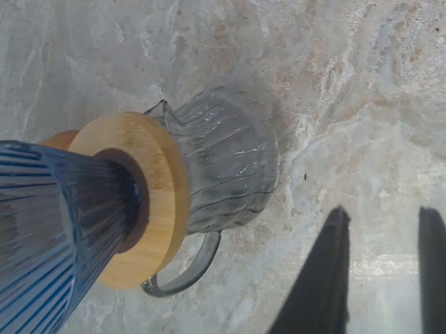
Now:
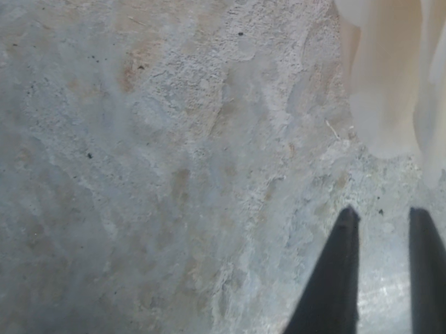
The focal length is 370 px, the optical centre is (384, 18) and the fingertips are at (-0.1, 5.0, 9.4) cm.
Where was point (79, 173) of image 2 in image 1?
out of view
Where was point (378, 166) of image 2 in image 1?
out of view
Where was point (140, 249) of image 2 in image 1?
[281, 44]
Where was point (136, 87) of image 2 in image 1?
out of view
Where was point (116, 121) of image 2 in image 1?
out of view
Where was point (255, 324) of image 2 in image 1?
[346, 97]
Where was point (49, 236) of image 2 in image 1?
[228, 33]
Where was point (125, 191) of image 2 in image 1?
[277, 7]
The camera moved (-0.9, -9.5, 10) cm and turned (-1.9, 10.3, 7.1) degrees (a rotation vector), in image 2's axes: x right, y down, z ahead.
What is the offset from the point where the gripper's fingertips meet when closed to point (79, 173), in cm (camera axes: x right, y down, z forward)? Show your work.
In image 1: out of view, so can't triangulate
Depth by eye ~ 21.1 cm
Right of the camera ~ -17.3 cm
Down from the camera ~ 8.3 cm
From the fingertips = (right, down, depth) - fingertips = (-17.3, 8.3, 21.1) - (-0.1, 5.0, 9.4) = (-17.2, 3.3, 11.7) cm
Is that point where the fingertips would close? no
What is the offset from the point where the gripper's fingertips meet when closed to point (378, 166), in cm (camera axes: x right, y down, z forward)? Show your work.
In image 1: out of view, so can't triangulate
Depth by eye ~ 18.7 cm
Right of the camera ~ -0.3 cm
Down from the camera ~ 7.0 cm
From the fingertips = (right, down, depth) - fingertips = (-0.3, 7.0, 18.7) - (-0.1, 5.0, 9.4) = (-0.2, 2.0, 9.3) cm
Is that point where the fingertips would close? no
